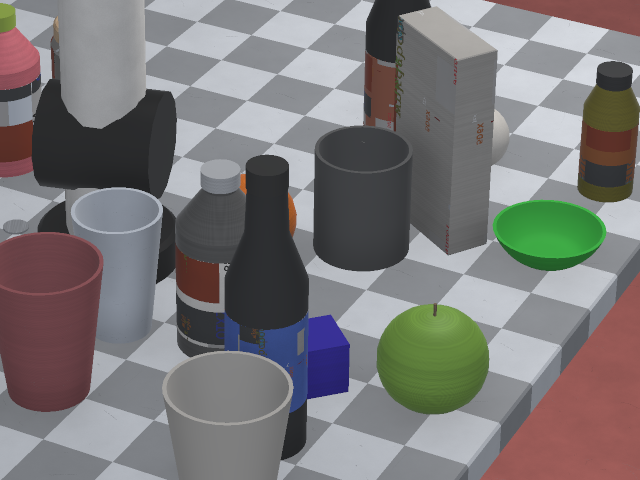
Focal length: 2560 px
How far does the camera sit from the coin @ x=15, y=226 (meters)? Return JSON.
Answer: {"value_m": 2.14}
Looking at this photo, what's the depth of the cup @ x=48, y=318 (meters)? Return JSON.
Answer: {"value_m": 1.86}
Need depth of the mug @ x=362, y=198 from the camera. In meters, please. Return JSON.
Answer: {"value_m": 2.05}
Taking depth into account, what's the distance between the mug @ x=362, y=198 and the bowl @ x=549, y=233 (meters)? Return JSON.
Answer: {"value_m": 0.18}
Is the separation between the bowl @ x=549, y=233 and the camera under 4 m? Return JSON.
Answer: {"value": true}
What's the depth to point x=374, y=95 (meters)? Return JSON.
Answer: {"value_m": 2.18}
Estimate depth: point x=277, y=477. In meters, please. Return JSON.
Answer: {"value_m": 1.85}
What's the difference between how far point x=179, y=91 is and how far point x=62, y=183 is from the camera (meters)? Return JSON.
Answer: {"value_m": 0.32}
